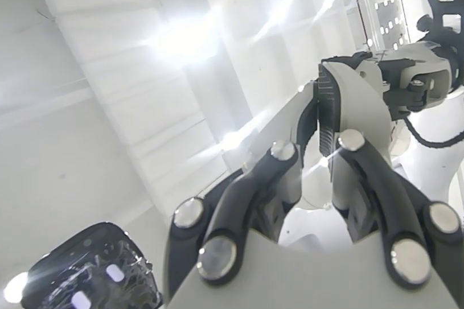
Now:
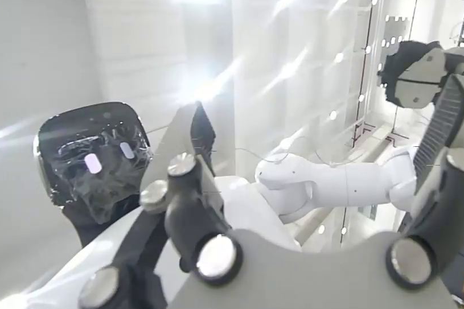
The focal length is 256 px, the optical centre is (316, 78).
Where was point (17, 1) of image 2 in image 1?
[38, 122]
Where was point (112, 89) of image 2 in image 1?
[147, 169]
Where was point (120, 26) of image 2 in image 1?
[134, 110]
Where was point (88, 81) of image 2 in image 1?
[122, 170]
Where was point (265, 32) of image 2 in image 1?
[265, 65]
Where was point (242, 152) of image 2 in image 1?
hidden
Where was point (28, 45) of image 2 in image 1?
[60, 157]
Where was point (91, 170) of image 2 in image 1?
out of view
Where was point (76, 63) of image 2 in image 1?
[106, 158]
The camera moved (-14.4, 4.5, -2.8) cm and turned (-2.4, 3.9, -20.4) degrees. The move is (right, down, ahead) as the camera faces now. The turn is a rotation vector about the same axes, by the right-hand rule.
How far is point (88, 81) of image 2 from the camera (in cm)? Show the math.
Same point in image 1: (122, 170)
Lens distortion: small
With the camera's turn undone = (122, 170) rotated by (2.4, -3.9, 20.4) degrees = (76, 84)
Parallax in x = 76 - 88 = -12 px
Pixels from centre = 76 - 316 = -240 px
Depth = (focal length · move right - pixels from centre · move ahead) / parallax = (256 · (-14.4) - (-240) · (-2.8)) / (-12) = (-3686.4 - 672) / (-12) = -4358.4 / (-12) = 363.2 cm
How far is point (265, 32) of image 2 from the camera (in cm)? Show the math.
Same point in image 1: (265, 65)
Lens distortion: small
With the camera's turn undone = (265, 65) rotated by (2.4, -3.9, 20.4) degrees = (257, 34)
Parallax in x = 257 - 265 = -8 px, too small to triangulate
Depth by eye ≈ 504.9 cm
